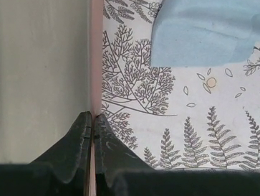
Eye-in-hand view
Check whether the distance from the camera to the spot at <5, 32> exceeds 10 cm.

Yes

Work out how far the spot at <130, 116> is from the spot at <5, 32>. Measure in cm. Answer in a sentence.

They're about 10.1 cm apart.

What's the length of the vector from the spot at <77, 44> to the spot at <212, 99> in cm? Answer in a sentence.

The distance is about 11.1 cm.

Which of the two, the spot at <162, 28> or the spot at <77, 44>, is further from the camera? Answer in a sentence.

The spot at <162, 28> is further.

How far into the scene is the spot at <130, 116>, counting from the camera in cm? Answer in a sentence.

That's 20.3 cm.

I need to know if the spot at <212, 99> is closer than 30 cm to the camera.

Yes

